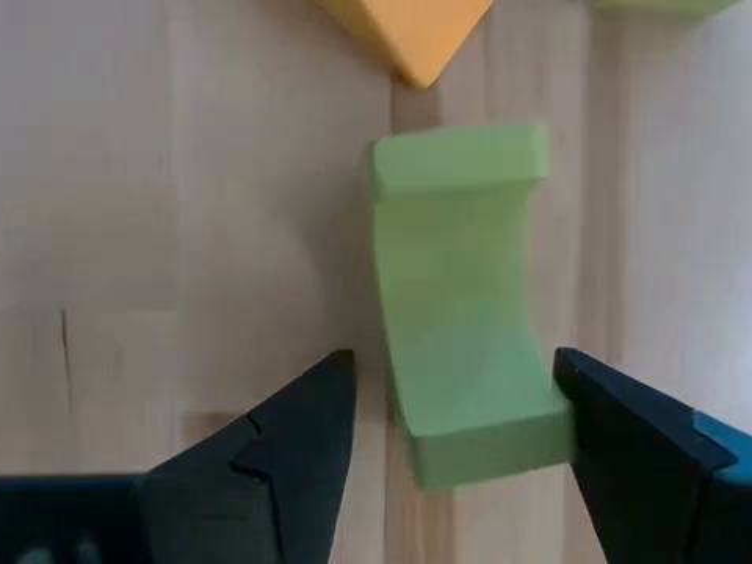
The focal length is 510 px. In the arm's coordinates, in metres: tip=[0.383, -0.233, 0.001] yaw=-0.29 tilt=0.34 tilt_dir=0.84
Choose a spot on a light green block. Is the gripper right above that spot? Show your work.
Light green block: at (461, 298)
Where the gripper would land: (461, 369)
Gap right in the image: about -0.002 m
Gap up in the image: about 0.016 m
Image right, in the arm's axes = (cos(yaw), sin(yaw)) = (cos(-0.29), sin(-0.29)) = (0.958, -0.286)
Image up, in the arm's axes = (-sin(yaw), cos(yaw)) = (0.286, 0.958)
Move = gap right * image right + gap up * image up = -0.002 * (0.958, -0.286) + 0.016 * (0.286, 0.958) = (0.003, 0.016) m
New position = tip + move = (0.383, -0.233) + (0.003, 0.016) = (0.386, -0.217) m
Length of the move = sqrt(0.003^2 + 0.016^2) = 0.016 m
Lined up (within 0.02 m)? 0.016 < 0.02, so yes
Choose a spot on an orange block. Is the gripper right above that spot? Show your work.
Orange block: at (406, 28)
Where the gripper would land: (461, 369)
Gap right in the image: about -0.013 m
Gap up in the image: about 0.067 m
Image right, in the arm's axes = (cos(yaw), sin(yaw)) = (cos(-0.29), sin(-0.29)) = (0.958, -0.286)
Image up, in the arm's axes = (-sin(yaw), cos(yaw)) = (0.286, 0.958)
Move = gap right * image right + gap up * image up = -0.013 * (0.958, -0.286) + 0.067 * (0.286, 0.958) = (0.007, 0.068) m
New position = tip + move = (0.383, -0.233) + (0.007, 0.068) = (0.390, -0.165) m
Length of the move = sqrt(0.007^2 + 0.068^2) = 0.068 m
Lined up (within 0.02 m)? 0.068 >= 0.02, so no
